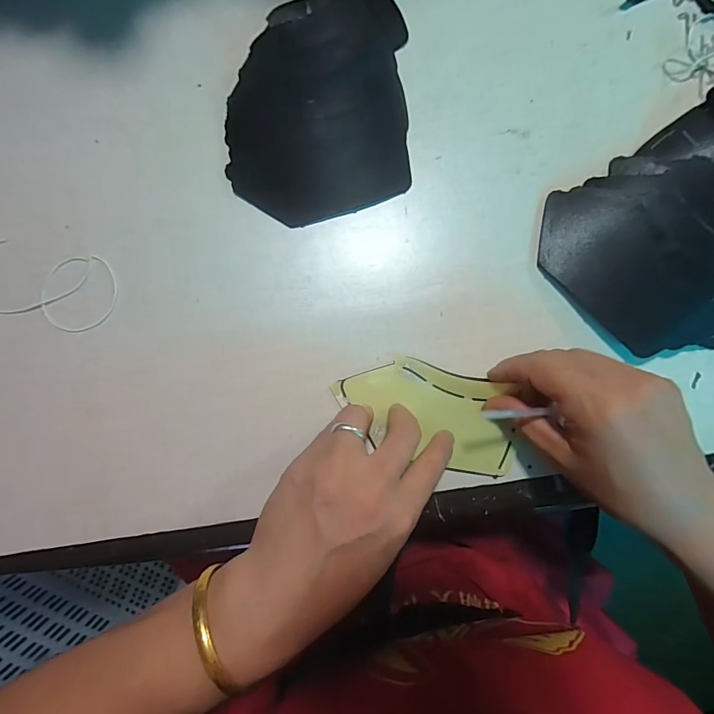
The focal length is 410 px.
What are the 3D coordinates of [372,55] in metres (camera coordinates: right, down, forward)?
(0.011, -0.223, 0.299)

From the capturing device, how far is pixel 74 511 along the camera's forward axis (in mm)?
303

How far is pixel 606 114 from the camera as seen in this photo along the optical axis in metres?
0.31

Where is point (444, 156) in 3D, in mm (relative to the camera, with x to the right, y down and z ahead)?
(67, -155, 314)

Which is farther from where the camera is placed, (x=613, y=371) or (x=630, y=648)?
(x=630, y=648)

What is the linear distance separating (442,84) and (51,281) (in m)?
0.33

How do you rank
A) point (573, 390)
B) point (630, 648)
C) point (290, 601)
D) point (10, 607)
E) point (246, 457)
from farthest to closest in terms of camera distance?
point (10, 607), point (630, 648), point (246, 457), point (573, 390), point (290, 601)

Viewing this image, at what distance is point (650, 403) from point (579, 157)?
0.20 metres

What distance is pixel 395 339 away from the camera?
0.30 metres

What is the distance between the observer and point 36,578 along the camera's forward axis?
3.246ft

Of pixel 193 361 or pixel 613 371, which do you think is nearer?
pixel 613 371

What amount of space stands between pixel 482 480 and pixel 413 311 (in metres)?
0.13

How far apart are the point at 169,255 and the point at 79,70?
6.61 inches

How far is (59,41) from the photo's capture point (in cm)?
32.0

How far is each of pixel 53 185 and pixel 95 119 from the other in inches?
2.42

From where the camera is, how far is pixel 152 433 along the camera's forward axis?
0.30 meters

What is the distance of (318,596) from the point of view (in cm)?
20.9

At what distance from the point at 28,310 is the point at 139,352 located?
0.279 feet

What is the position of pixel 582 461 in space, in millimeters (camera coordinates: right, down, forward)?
(128, 59, 233)

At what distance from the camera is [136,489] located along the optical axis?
0.979 feet

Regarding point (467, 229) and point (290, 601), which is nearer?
point (290, 601)

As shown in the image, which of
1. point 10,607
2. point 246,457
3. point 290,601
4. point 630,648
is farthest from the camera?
point 10,607

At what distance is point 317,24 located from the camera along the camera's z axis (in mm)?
304
